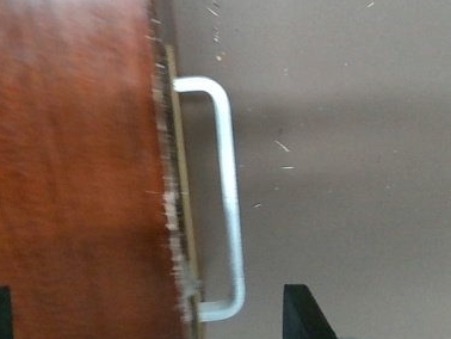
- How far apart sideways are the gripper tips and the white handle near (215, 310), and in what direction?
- right 3.5 centimeters
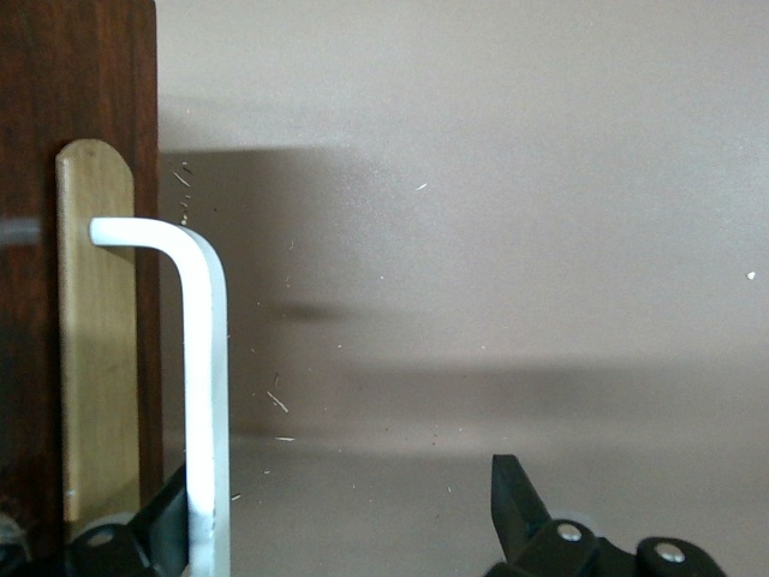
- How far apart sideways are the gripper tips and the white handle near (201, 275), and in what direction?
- left 3.9 centimeters
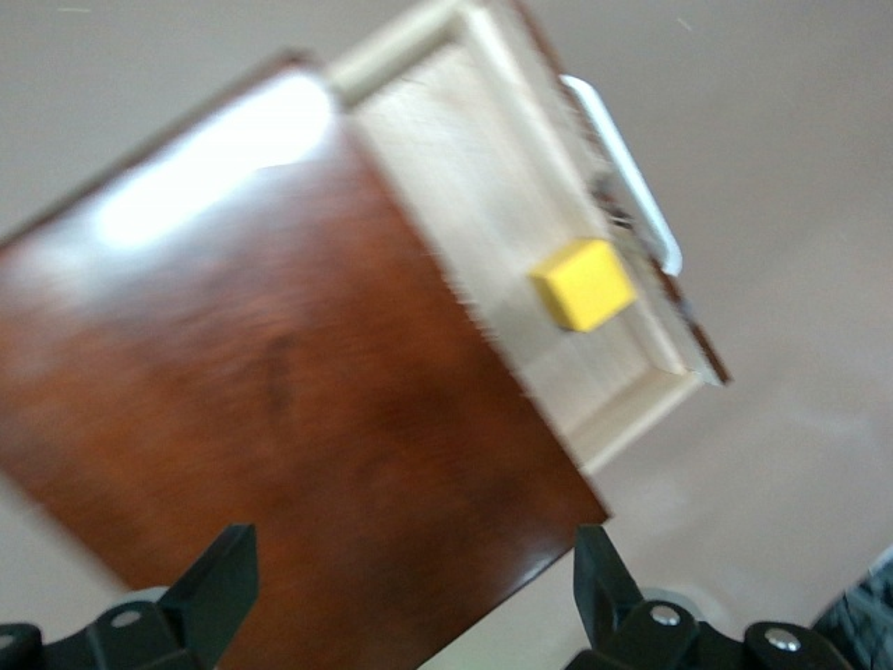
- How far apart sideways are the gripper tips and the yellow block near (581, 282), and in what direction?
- right 10.1 centimeters
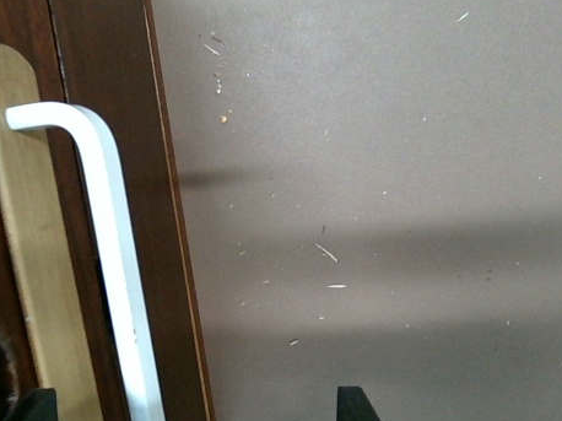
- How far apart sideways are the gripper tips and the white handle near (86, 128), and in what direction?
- left 3.5 centimeters
